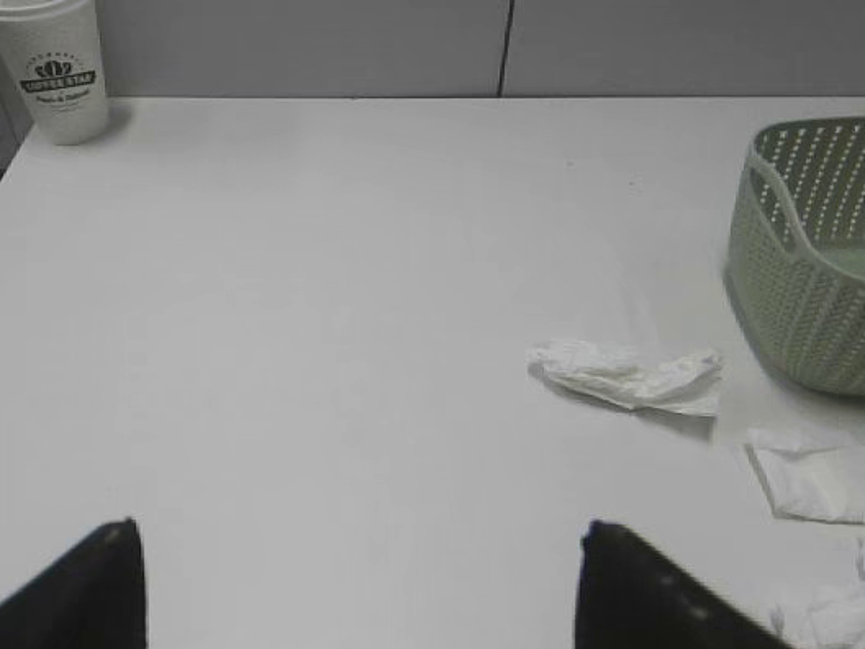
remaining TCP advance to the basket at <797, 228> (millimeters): 309
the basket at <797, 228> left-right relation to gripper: right
